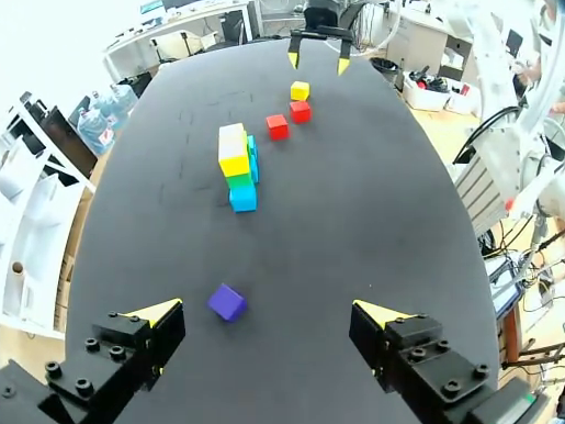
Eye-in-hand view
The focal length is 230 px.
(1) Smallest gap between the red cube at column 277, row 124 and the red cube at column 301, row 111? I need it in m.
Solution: About 0.024m.
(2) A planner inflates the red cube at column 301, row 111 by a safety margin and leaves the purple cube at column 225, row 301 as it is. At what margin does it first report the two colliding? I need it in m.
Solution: About 0.300m.
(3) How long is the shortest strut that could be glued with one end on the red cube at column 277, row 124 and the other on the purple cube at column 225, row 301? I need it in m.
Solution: About 0.248m.
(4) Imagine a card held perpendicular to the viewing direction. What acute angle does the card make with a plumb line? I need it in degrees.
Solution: About 60 deg.
